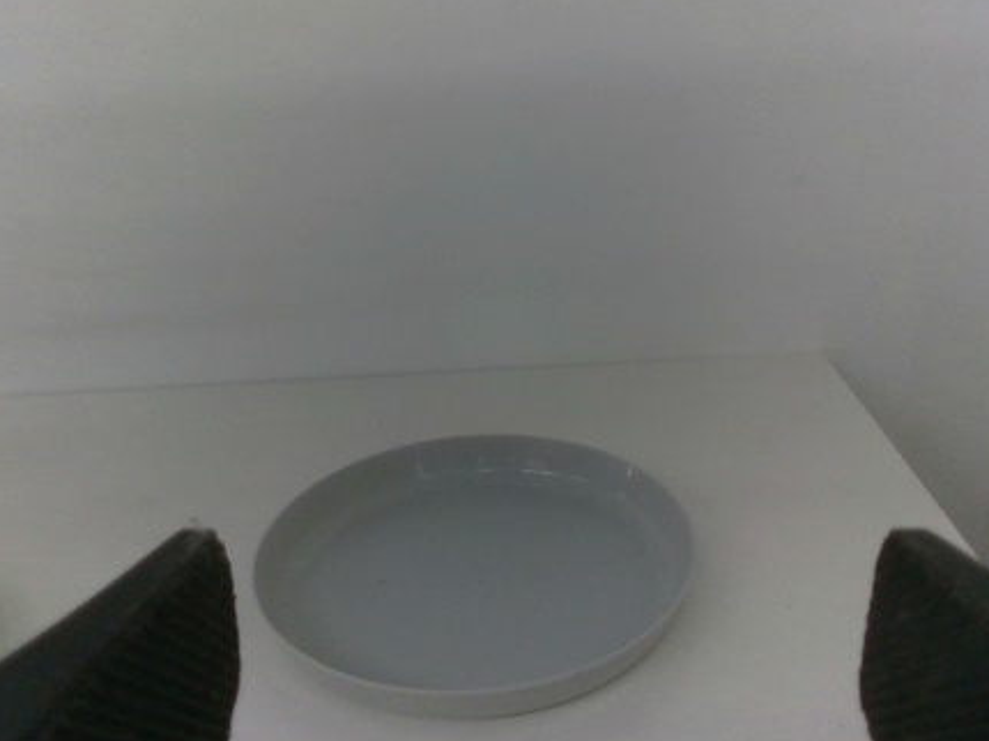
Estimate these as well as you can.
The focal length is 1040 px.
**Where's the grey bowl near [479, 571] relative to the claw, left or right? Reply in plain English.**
The grey bowl lies to the gripper's left.

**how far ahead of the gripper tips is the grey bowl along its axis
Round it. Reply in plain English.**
The remaining forward travel before the fingers are even with the grey bowl is 29 centimeters.

